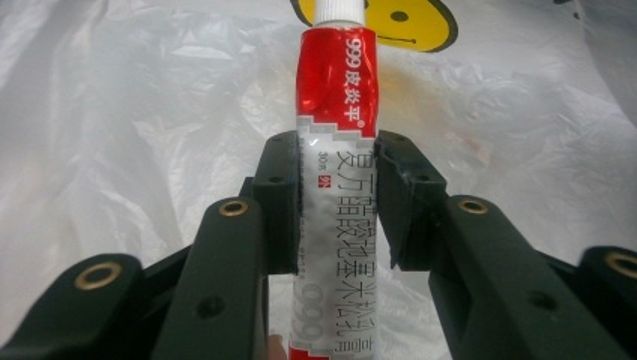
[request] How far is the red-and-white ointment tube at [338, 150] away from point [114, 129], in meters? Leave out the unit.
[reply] 0.189
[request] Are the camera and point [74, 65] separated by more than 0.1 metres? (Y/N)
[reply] Y
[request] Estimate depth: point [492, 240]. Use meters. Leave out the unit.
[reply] 0.062
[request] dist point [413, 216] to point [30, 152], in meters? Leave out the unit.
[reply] 0.243
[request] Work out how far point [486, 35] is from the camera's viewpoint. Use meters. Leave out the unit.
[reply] 0.314
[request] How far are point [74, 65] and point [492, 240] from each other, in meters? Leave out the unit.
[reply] 0.314
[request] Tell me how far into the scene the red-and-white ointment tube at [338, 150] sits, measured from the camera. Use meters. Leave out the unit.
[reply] 0.098
